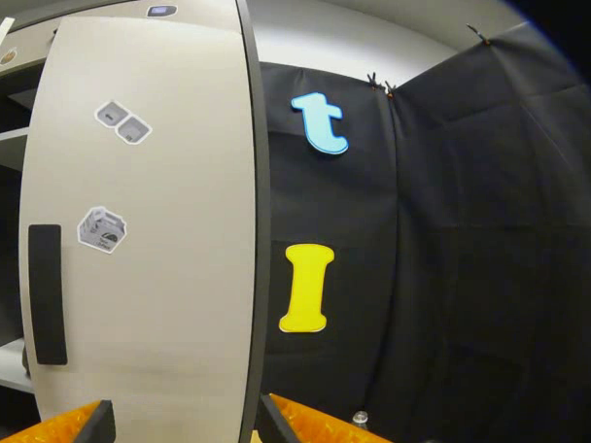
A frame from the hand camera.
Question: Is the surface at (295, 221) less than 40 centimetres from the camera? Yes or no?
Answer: No.

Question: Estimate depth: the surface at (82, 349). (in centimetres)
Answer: The surface at (82, 349) has a depth from the camera of 25.5 centimetres.

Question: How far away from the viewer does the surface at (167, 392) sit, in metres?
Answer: From where the picture was taken, the surface at (167, 392) is about 0.298 metres away.

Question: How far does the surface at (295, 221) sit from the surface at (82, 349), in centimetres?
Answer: The surface at (82, 349) and the surface at (295, 221) are 84.9 centimetres apart.

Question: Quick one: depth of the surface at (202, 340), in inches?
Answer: Measured from the camera, the surface at (202, 340) is 12.9 inches away.

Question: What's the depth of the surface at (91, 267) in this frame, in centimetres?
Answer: Relative to the camera, the surface at (91, 267) sits at a depth of 27.4 centimetres.

